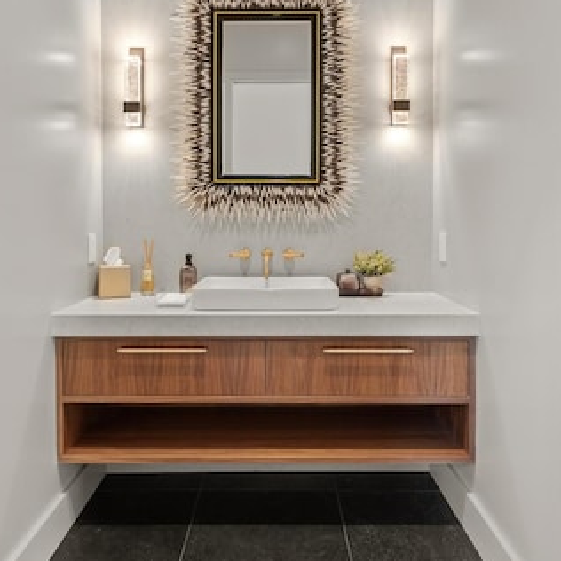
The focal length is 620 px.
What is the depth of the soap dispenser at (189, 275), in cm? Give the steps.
Edge pixels: (188, 253), (187, 292)
Actual span ≈ 16.4 cm
Span in pixels = √((188 − 187)² + (292 − 253)²) = 39 px
Distance = focal length × actual span ÷ span in pixels = 620 × 16.4 ÷ 39 = 260.7 cm
